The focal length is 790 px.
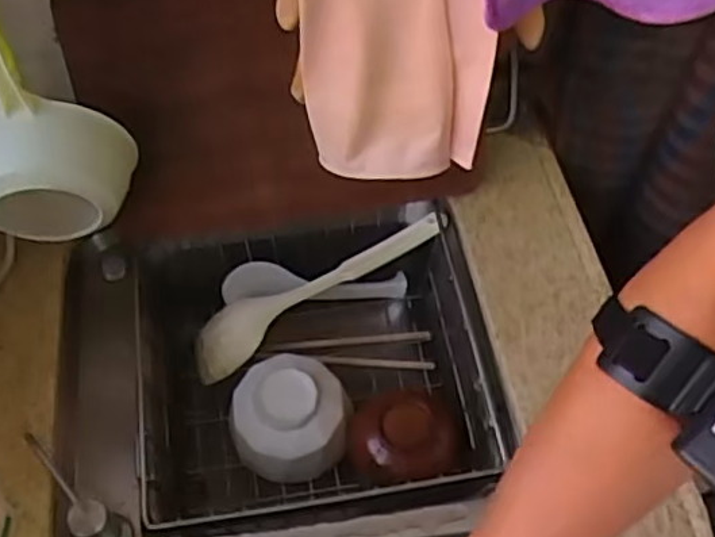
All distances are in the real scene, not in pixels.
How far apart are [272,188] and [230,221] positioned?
0.228ft

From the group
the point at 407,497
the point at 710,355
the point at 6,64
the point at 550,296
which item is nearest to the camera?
the point at 710,355

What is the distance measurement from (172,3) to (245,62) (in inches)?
3.14

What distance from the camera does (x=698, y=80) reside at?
0.704m

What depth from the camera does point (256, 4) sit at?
68.5 cm

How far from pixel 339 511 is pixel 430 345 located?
0.238 meters

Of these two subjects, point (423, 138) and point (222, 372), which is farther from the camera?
point (222, 372)

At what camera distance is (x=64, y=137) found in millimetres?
598

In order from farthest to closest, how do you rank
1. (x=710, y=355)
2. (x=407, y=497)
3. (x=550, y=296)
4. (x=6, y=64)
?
(x=550, y=296) > (x=407, y=497) > (x=6, y=64) > (x=710, y=355)

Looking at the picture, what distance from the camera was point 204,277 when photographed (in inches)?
32.71

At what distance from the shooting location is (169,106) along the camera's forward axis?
0.704 metres

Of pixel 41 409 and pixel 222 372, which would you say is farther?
pixel 222 372

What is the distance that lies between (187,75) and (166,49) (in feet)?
0.091

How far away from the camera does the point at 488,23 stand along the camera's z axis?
20.81 inches

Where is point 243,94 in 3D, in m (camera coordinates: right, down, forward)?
(-0.104, -0.159, 0.715)

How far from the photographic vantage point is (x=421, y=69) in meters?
0.593

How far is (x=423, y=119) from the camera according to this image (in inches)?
23.95

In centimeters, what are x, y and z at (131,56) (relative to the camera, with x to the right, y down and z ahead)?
(-19.8, -18.5, 68.0)

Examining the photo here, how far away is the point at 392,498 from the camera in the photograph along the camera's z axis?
0.626 meters

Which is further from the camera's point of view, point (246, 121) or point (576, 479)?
point (246, 121)

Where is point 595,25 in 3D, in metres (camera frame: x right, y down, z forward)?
(0.201, -0.206, 0.686)

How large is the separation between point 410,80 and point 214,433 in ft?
1.395

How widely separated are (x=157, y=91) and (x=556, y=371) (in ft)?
1.388
